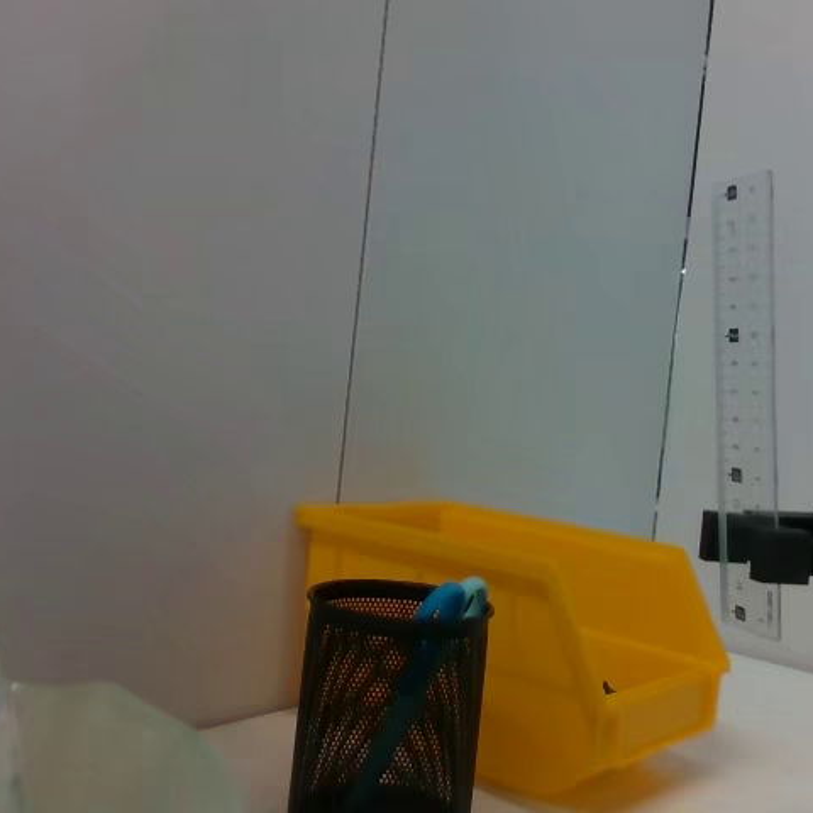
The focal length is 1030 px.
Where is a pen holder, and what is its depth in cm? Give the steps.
Pixel: (383, 669)
Opposite edges: (302, 693), (479, 710)
Apparent size = √((479 − 302)² + (710 − 693)²) = 178 px
Physical size ≈ 7.6 cm
Depth = focal length × physical size / apparent size = 1030 × 7.6 / 178 = 44.0 cm
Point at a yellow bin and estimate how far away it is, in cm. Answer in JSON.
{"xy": [593, 608], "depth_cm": 62.9}
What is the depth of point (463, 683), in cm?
43.1
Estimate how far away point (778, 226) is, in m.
0.90
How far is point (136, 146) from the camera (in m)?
0.51
